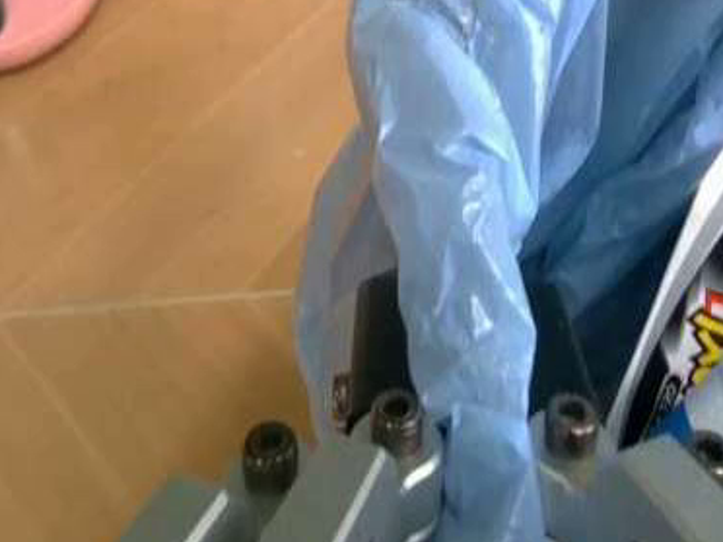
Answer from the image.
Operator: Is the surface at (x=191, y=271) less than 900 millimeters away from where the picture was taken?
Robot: Yes.
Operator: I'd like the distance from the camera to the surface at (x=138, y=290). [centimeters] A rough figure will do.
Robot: The camera is 53 centimeters from the surface at (x=138, y=290).
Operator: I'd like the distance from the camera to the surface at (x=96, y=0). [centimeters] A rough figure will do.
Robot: The depth is 68 centimeters.
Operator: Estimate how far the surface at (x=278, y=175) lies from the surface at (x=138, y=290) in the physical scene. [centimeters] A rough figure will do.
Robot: My estimate is 14 centimeters.
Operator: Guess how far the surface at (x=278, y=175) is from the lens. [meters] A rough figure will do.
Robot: Looks like 0.59 meters.
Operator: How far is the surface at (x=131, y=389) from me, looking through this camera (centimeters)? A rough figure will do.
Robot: Around 49 centimeters.
